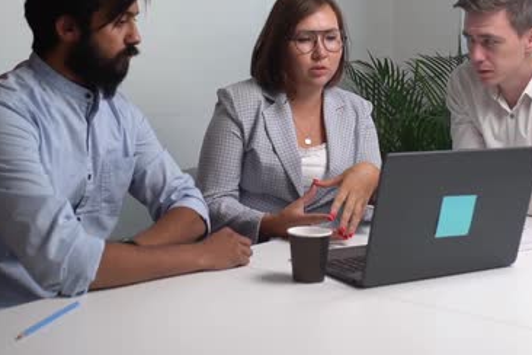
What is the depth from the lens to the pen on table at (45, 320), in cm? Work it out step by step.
Edges: (15, 339), (80, 301)
Physical span across the view ≈ 12.2 cm
Span in the image = √((80 − 15)² + (339 − 301)²) = 75 px
Focal length ≈ 800 px
Depth = focal length × physical span / span in the image = 800 × 12.2 / 75 = 130.1 cm
